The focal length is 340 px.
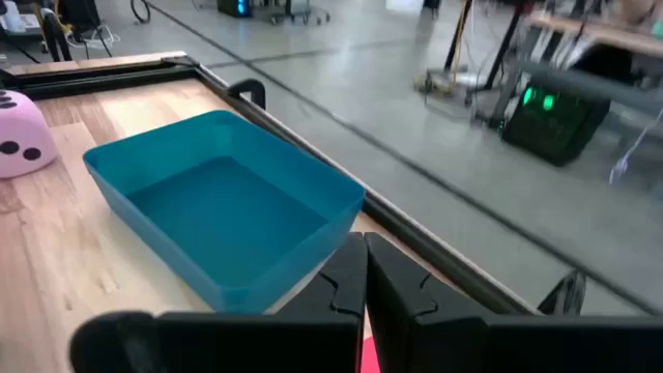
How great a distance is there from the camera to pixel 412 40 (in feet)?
15.304

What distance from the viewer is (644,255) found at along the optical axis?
5.719 ft

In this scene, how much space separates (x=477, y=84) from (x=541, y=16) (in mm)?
957

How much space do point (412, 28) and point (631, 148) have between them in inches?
139.87

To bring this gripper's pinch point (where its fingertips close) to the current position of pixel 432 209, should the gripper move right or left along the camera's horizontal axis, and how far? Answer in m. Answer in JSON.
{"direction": "right", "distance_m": 0.540}

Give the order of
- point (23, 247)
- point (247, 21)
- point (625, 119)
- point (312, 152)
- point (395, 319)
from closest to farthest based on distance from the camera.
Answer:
point (395, 319) < point (23, 247) < point (312, 152) < point (625, 119) < point (247, 21)

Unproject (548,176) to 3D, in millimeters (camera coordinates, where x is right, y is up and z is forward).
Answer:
(1483, 78, 2280)

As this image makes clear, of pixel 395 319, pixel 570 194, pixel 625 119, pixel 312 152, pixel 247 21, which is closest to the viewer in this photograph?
pixel 395 319

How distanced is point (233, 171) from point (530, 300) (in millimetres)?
1456

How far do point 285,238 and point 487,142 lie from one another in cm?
257.7

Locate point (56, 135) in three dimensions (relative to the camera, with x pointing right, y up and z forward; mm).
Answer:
(-403, 77, 486)

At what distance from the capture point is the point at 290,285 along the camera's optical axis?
322mm

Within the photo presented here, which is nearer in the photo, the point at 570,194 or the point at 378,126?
the point at 570,194

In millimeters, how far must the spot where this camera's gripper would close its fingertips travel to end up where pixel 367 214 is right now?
327

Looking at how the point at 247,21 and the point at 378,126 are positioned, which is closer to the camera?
the point at 378,126

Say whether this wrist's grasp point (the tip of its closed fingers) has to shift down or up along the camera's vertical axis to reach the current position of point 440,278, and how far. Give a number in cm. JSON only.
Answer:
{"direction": "down", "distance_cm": 8.0}

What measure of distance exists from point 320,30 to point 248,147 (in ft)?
15.155

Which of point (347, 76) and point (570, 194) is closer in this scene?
point (570, 194)

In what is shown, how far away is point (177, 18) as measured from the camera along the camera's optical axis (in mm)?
4297

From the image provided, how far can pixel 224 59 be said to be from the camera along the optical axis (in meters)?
3.283

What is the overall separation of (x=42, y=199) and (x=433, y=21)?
6.295 meters

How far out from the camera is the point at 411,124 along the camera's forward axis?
265.5 cm

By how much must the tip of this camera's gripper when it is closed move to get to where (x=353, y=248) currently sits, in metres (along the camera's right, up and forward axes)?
(-0.005, 0.002, -0.019)

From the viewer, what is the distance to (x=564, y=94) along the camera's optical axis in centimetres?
230.1

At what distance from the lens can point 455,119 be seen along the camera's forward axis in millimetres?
2860

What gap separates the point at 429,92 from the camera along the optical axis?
3.319 meters

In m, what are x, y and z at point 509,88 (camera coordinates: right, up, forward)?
(1.457, 0.817, 2.740)
